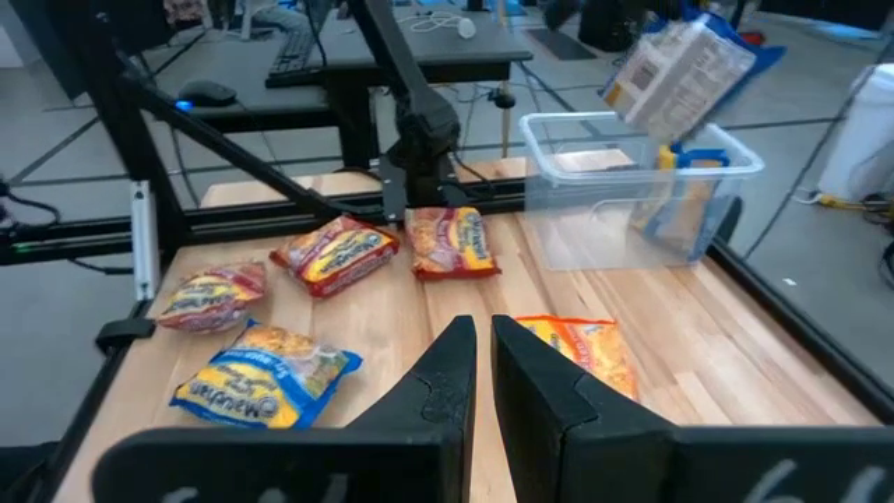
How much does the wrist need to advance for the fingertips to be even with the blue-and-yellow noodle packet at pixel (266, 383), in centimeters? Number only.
24.6
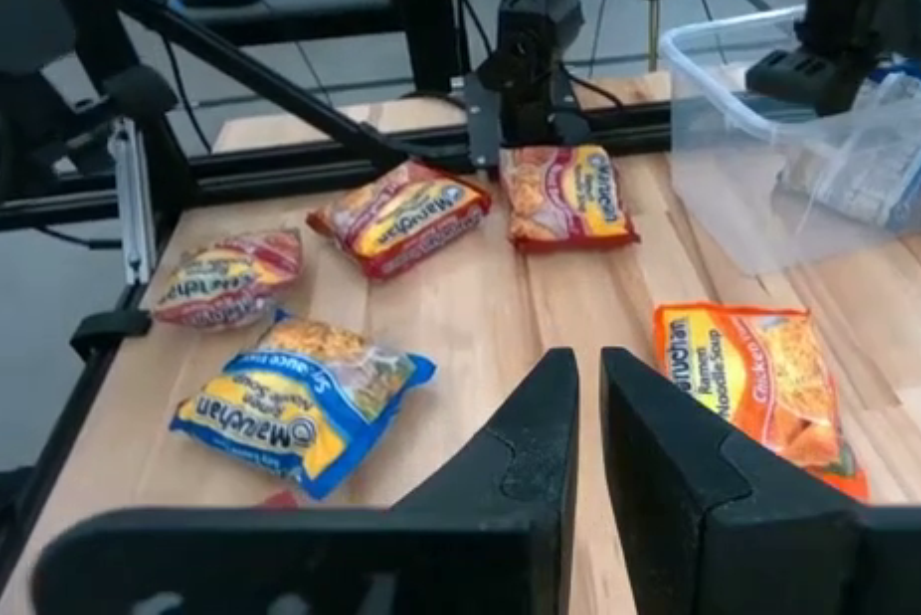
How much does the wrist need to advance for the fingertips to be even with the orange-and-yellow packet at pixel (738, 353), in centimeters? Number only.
28.4
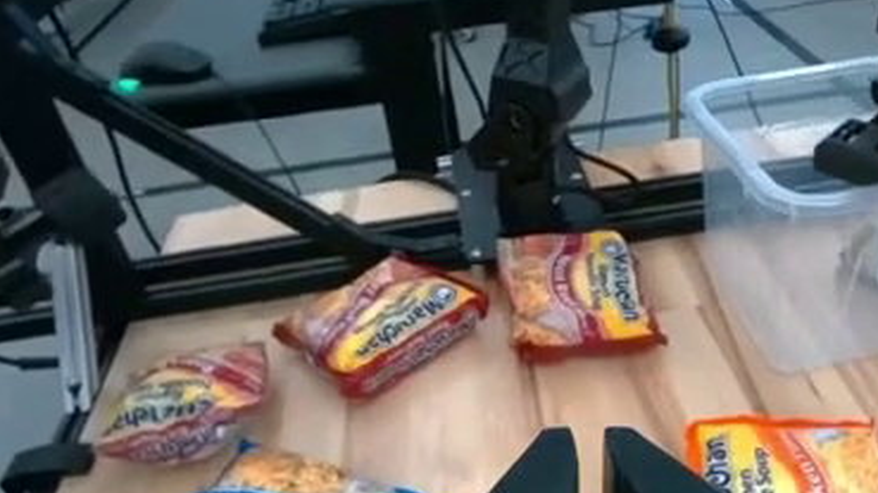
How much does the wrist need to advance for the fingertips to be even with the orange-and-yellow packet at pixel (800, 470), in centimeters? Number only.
27.8
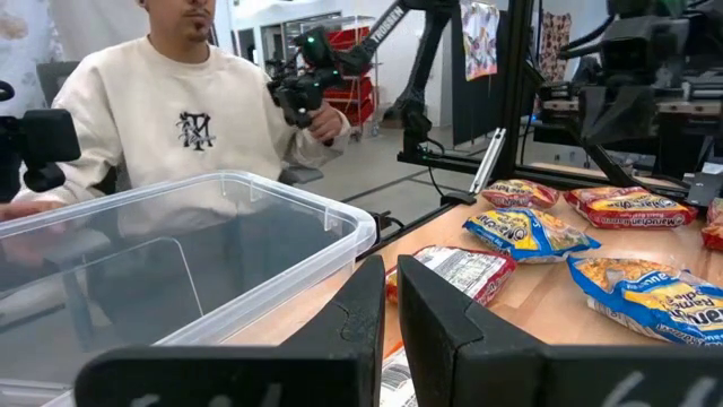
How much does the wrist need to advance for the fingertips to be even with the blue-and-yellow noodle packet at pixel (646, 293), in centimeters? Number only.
18.6
